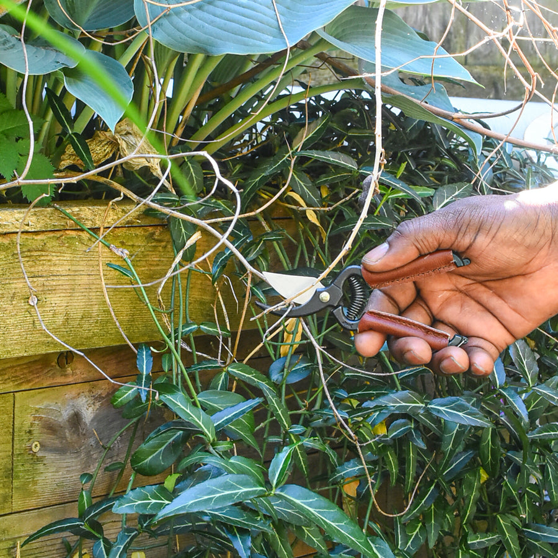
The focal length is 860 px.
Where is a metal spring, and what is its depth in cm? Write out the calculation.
Pixel: (356, 297)
Opposite edges: (355, 319), (358, 276)
Apparent span = sqrt((358 - 355)^2 + (319 - 276)^2) = 43 px
True span: about 3.9 cm
Depth = focal length * true span / apparent span = 860 * 3.9 / 43 = 78.0 cm
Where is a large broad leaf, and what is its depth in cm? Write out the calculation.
Pixel: (392, 44)
Opposite edges: (332, 22), (473, 80)
Apparent span = sqrt((473 - 332)^2 + (80 - 22)^2) = 152 px
True span: about 13.5 cm
Depth = focal length * true span / apparent span = 860 * 13.5 / 152 = 76.4 cm
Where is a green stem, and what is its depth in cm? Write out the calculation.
Pixel: (274, 110)
Opposite edges: (191, 147), (358, 77)
Apparent span = sqrt((358 - 191)^2 + (147 - 77)^2) = 181 px
True span: about 17.7 cm
Depth = focal length * true span / apparent span = 860 * 17.7 / 181 = 84.1 cm
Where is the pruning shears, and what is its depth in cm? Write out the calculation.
Pixel: (359, 294)
Opposite edges: (258, 304), (467, 265)
Apparent span = sqrt((467 - 258)^2 + (304 - 265)^2) = 213 px
True span: about 18.6 cm
Depth = focal length * true span / apparent span = 860 * 18.6 / 213 = 75.1 cm
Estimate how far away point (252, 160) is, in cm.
89.6
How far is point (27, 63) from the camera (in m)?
0.652
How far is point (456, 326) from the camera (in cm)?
85.1
